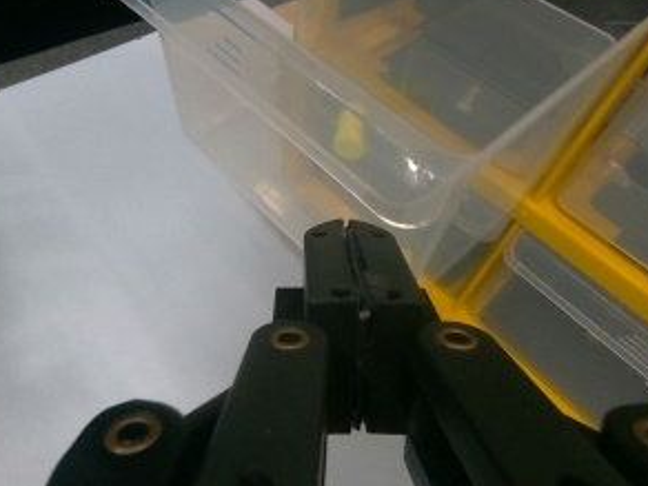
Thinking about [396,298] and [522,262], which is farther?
[522,262]

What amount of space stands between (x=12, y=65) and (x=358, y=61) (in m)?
1.23

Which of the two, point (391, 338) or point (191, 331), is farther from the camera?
point (191, 331)

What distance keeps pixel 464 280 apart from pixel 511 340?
1.49 inches

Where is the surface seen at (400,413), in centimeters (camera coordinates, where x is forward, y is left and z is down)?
(8.2, -1.3, 2.9)

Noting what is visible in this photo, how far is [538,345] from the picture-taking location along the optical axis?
23.7 centimetres

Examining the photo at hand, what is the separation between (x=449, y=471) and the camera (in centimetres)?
6.5

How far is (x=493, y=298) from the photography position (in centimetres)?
24.1

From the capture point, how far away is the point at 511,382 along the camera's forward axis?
0.07 m

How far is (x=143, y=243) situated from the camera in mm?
301

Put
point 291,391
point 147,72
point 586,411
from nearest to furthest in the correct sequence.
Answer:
point 291,391
point 586,411
point 147,72

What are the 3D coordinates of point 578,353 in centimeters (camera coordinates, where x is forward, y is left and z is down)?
(22.0, -11.2, 4.9)

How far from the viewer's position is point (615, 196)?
0.561ft

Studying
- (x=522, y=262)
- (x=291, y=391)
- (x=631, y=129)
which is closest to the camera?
(x=291, y=391)

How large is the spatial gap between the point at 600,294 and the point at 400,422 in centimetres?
14.1

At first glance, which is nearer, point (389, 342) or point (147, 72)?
point (389, 342)

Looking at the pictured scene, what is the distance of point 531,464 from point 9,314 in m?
0.29

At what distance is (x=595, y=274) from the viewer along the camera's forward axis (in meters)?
0.19

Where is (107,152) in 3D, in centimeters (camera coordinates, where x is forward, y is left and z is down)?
(34.0, 15.7, -6.6)

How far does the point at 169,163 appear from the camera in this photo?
0.34 meters

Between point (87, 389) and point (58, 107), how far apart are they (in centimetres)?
22.8

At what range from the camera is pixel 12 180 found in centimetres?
31.7

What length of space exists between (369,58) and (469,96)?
0.167 feet
